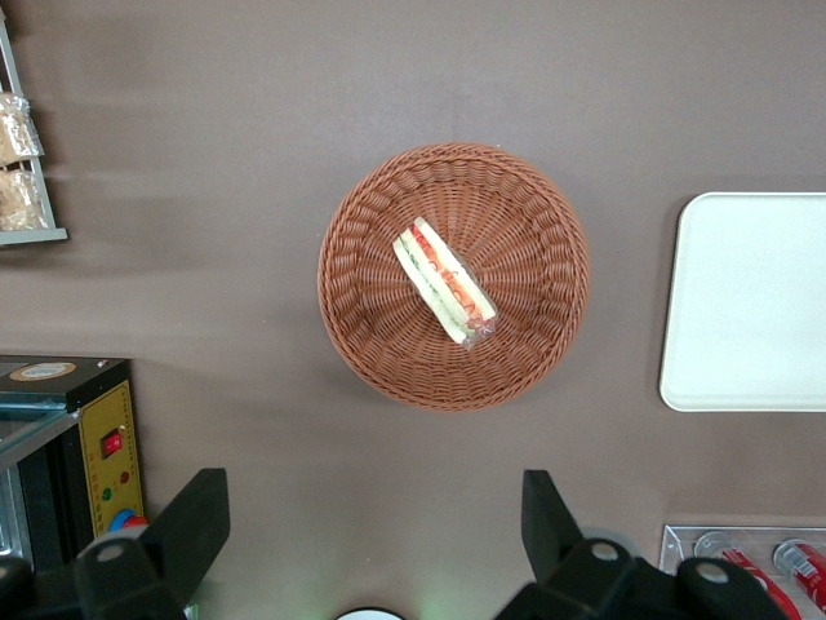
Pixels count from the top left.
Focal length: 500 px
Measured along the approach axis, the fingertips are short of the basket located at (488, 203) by 42 cm.
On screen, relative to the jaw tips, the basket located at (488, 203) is higher.
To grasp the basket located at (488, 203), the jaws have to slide right.
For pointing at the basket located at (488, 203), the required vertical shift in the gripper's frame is up.
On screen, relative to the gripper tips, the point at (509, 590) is lower.
